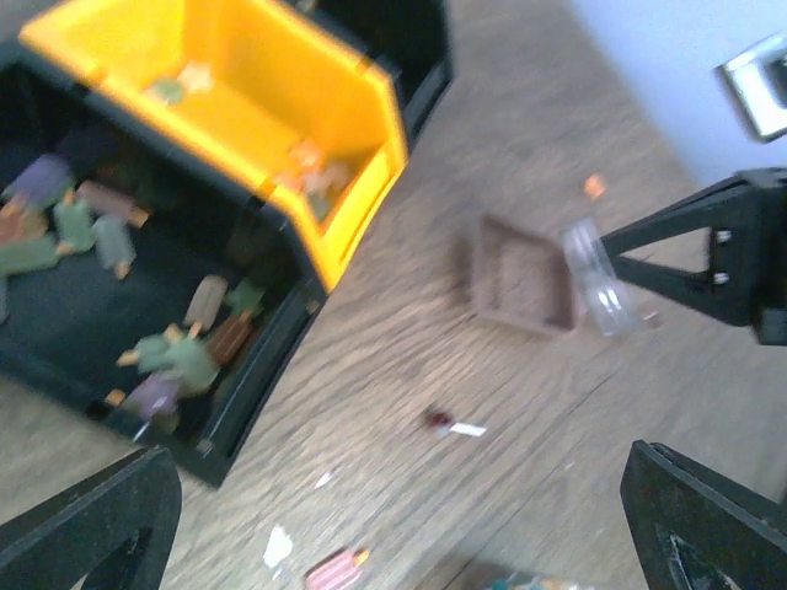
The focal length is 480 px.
### How far must you still advance to be level with the orange bin located at (314, 172)? Give it in mm. No need to be exact.
about 271 mm

### gripper has to go right for the orange bin located at (314, 172)? Answer yes or no.
no

